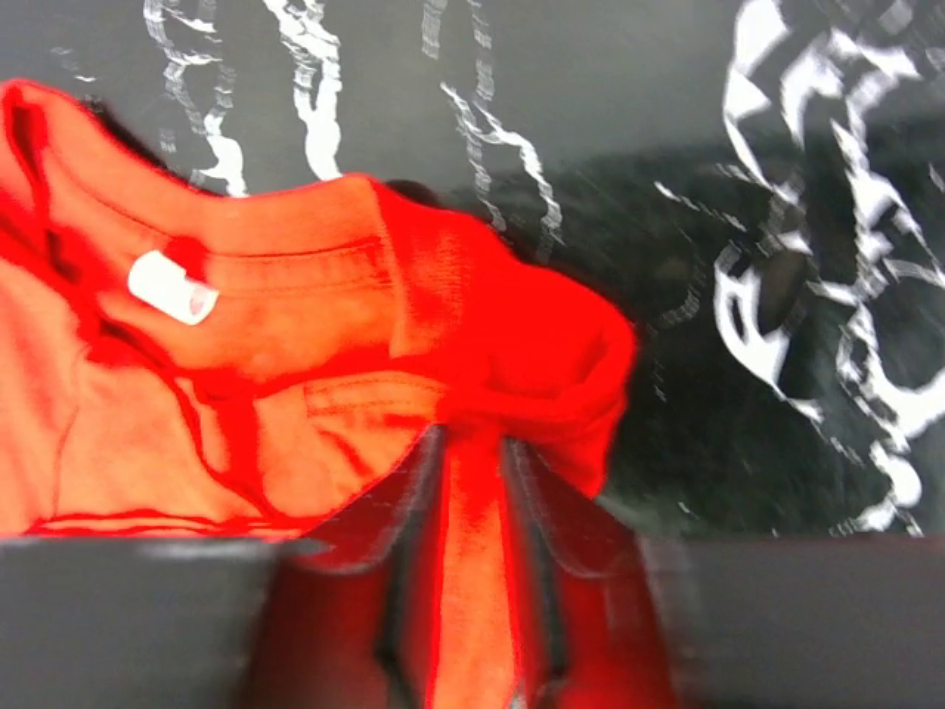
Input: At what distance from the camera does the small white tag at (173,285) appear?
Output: about 16.6 centimetres
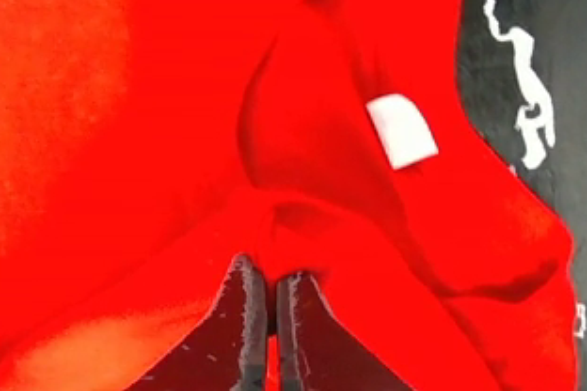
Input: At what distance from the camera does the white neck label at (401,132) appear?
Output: about 26.3 centimetres
